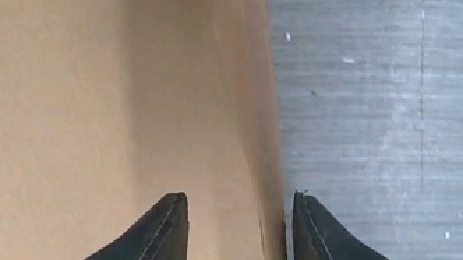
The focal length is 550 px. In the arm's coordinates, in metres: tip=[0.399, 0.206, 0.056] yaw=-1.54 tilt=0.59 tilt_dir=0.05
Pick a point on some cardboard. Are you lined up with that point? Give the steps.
Cardboard: at (2, 113)
Where the gripper would land: (238, 154)
Offset right in the image ≈ -0.081 m
Offset up in the image ≈ 0.015 m
Image right, in the arm's axes = (cos(yaw), sin(yaw)) = (cos(-1.54), sin(-1.54)) = (0.031, -1.000)
Image up, in the arm's axes = (-sin(yaw), cos(yaw)) = (1.000, 0.031)
Move = offset right × image right + offset up × image up = -0.081 × (0.031, -1.000) + 0.015 × (1.000, 0.031) = (0.012, 0.081) m
New position = tip + move = (0.399, 0.206) + (0.012, 0.081) = (0.411, 0.287) m
Distance to move = √(0.012² + 0.081²) = 0.082 m
Lined up (within 0.02 m)? 0.082 ≥ 0.02, so no
